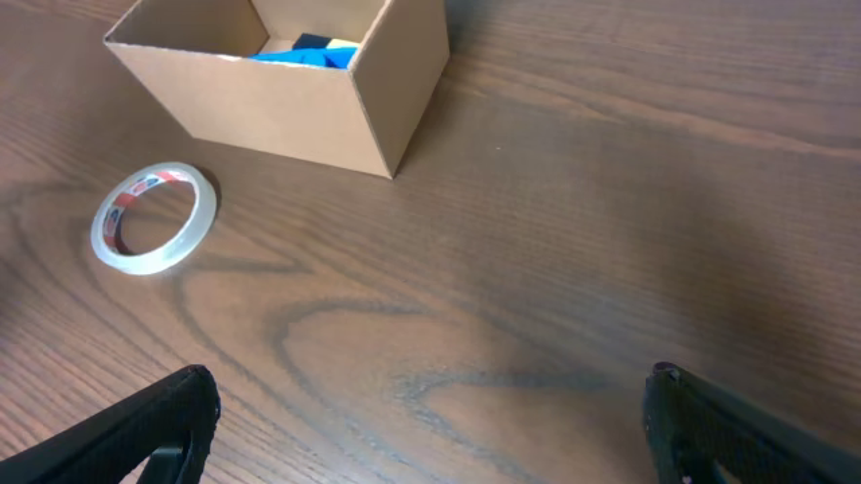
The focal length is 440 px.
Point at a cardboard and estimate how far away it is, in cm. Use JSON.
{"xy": [332, 116], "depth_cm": 27.5}
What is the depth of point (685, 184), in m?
0.281
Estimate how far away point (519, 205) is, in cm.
29.3
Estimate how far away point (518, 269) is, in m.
0.272
